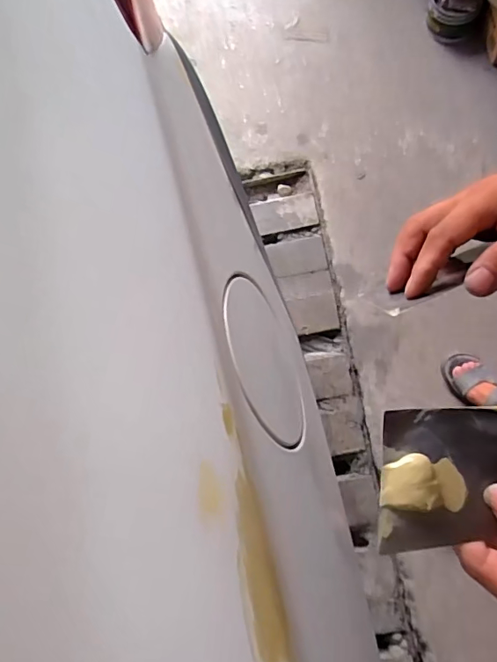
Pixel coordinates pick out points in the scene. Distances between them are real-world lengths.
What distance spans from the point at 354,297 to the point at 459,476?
3.388 feet

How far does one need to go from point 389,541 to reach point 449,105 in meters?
1.49

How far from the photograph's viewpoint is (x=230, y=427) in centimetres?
29.7

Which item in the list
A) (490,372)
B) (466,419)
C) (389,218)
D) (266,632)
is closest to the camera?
(266,632)

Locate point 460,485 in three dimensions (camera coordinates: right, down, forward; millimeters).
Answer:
(125, 88, 291)

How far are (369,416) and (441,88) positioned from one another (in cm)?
102.5

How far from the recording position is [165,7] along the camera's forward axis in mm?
1674

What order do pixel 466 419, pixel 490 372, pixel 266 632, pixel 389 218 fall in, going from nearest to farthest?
pixel 266 632, pixel 466 419, pixel 490 372, pixel 389 218

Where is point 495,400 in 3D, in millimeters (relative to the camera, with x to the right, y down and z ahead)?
(588, 156, 1151)

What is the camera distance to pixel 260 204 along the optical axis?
1.40 metres

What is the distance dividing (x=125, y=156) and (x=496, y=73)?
153.1 centimetres

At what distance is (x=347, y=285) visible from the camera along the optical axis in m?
1.31

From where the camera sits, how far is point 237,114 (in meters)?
1.51

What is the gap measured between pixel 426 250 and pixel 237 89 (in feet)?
4.66

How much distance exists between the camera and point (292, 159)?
1442mm

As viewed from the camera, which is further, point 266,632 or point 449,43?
point 449,43

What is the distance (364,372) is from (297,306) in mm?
244

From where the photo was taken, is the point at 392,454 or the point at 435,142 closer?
the point at 392,454

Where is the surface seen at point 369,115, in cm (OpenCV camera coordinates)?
(39.4, -68.7, 149.0)

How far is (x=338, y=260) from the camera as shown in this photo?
1341 mm

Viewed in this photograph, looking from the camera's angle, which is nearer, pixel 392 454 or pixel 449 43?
pixel 392 454

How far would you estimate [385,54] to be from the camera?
151.2cm

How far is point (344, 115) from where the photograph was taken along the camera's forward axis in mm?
1494
